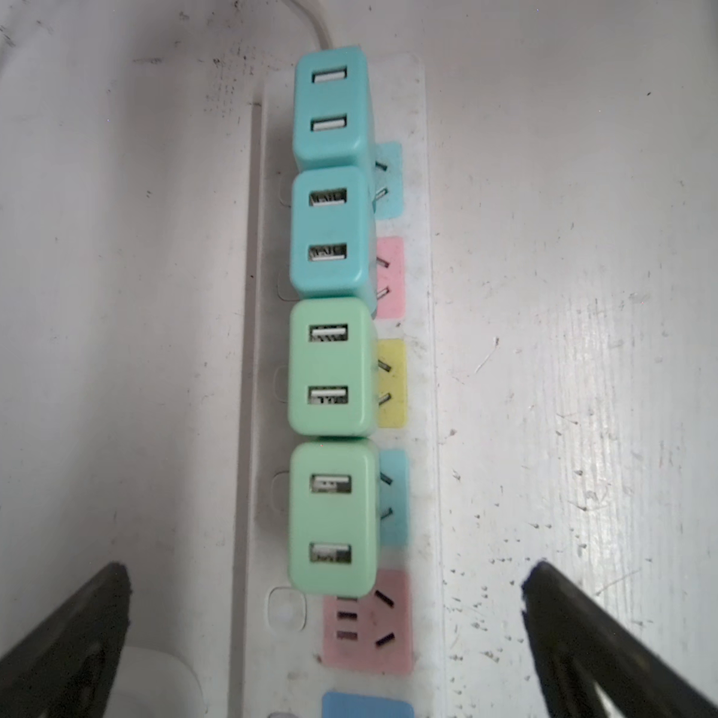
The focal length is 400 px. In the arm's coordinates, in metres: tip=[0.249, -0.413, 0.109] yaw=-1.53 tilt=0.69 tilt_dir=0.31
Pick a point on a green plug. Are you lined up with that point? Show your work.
Green plug: pixel (330, 516)
Spot straight below the gripper: (339, 552)
Gap right in the picture ≈ -0.003 m
Gap up in the picture ≈ 0.009 m
Picture right, in the arm's axes = (cos(yaw), sin(yaw)) = (cos(-1.53), sin(-1.53)) = (0.041, -0.999)
Picture up, in the arm's axes = (-sin(yaw), cos(yaw)) = (0.999, 0.041)
Move = gap right · picture right + gap up · picture up = -0.003 · (0.041, -0.999) + 0.009 · (0.999, 0.041) = (0.009, 0.003) m
Target = tip + move = (0.249, -0.413) + (0.009, 0.003) = (0.258, -0.410) m
Length of the move = √(0.009² + 0.003²) = 0.009 m
Lined up (within 0.02 m)? 0.009 < 0.02, so yes
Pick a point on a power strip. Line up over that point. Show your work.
Power strip: pixel (423, 386)
Spot straight below the gripper: (339, 552)
Gap right in the picture ≈ 0.028 m
Gap up in the picture ≈ 0.049 m
Picture right, in the arm's axes = (cos(yaw), sin(yaw)) = (cos(-1.53), sin(-1.53)) = (0.041, -0.999)
Picture up, in the arm's axes = (-sin(yaw), cos(yaw)) = (0.999, 0.041)
Move = gap right · picture right + gap up · picture up = 0.028 · (0.041, -0.999) + 0.049 · (0.999, 0.041) = (0.050, -0.026) m
Target = tip + move = (0.249, -0.413) + (0.050, -0.026) = (0.299, -0.439) m
Length of the move = √(0.050² + (-0.026)²) = 0.056 m
Lined up to begin with (within 0.02 m)? 0.056 ≥ 0.02, so no
